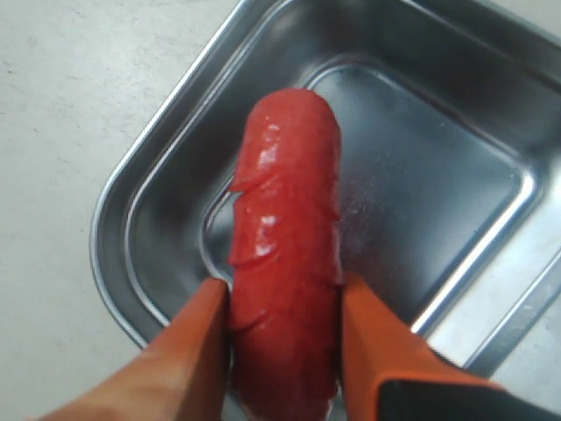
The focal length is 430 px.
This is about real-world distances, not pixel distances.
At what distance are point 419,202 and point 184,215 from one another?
0.345 feet

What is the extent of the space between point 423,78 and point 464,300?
0.095 meters

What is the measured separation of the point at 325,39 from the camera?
0.191 meters

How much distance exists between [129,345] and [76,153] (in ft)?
0.347

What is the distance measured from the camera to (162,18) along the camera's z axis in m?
0.235

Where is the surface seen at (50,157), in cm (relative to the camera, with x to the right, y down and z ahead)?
(-12.7, -2.0, 24.2)

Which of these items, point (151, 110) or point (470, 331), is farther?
point (151, 110)

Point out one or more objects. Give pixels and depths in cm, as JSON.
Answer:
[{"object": "red ridged sausage", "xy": [288, 238], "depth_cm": 10.0}]

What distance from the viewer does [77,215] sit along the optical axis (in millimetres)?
233

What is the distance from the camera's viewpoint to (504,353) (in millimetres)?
128

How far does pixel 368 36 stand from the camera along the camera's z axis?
0.185 meters

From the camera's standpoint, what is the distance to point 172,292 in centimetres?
17.3

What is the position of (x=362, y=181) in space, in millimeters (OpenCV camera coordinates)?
(38, -5, 196)

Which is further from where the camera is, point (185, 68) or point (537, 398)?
point (185, 68)

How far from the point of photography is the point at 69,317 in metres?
0.226

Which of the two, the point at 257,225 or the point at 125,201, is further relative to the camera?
the point at 125,201

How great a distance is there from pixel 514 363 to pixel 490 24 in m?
0.128

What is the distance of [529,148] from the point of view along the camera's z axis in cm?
17.5
